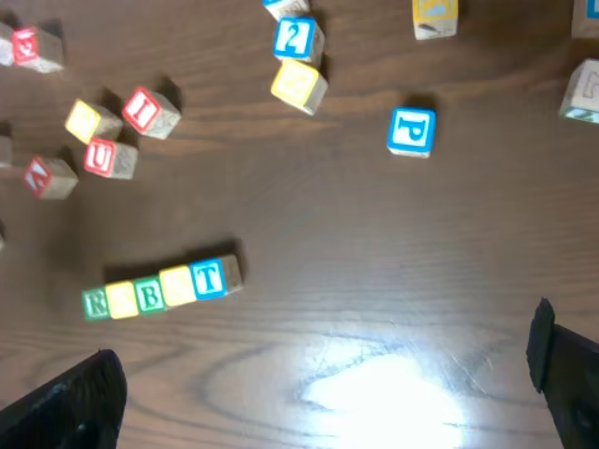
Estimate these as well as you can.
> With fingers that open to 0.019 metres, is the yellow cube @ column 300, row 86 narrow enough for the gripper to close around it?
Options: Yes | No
No
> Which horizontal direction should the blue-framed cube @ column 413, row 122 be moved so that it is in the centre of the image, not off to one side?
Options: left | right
left
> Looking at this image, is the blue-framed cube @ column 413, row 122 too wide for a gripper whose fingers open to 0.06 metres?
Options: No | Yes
No
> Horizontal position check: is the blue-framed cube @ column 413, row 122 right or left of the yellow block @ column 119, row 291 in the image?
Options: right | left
right
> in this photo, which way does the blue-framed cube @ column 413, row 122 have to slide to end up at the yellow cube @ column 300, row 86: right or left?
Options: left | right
left
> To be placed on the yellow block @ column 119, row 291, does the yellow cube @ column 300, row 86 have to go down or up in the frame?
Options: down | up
down
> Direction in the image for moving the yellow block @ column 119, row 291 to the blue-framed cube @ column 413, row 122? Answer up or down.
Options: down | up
up
